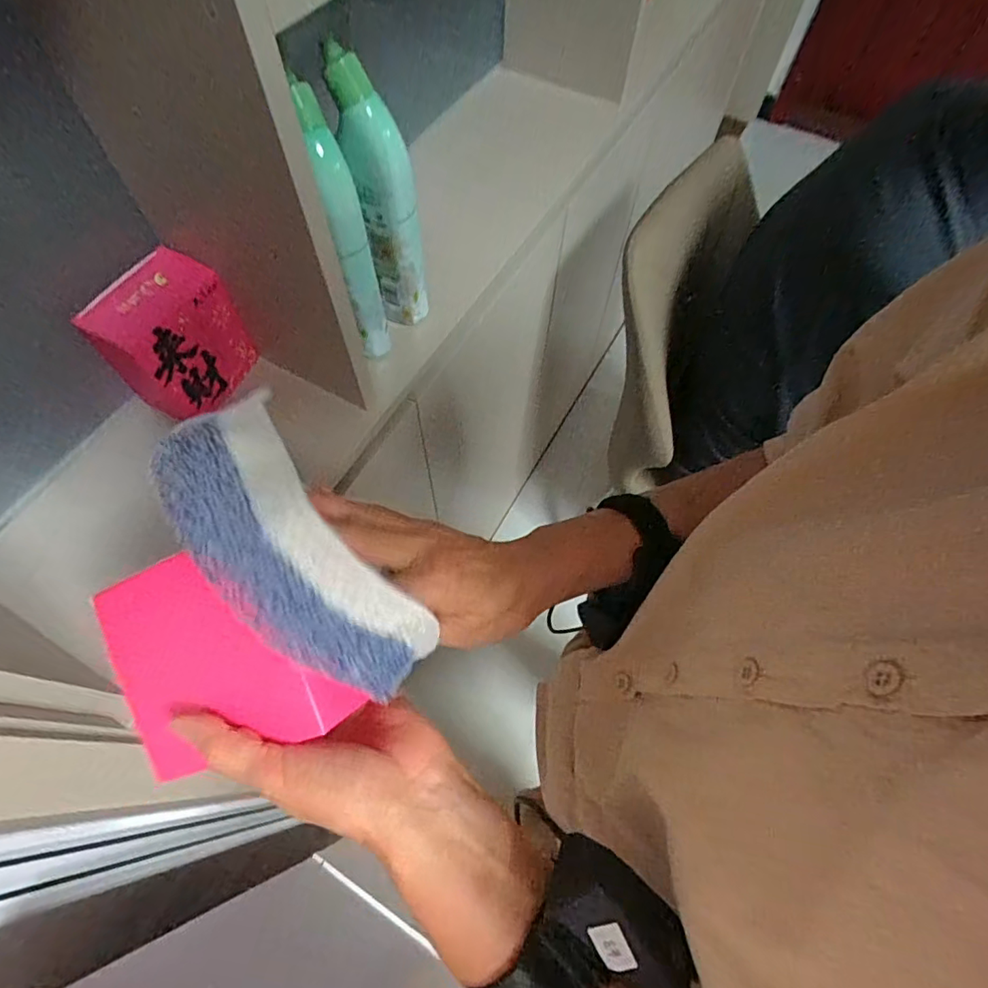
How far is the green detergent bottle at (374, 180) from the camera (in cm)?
49.4
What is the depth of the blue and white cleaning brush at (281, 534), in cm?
23.9
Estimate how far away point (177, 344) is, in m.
0.463
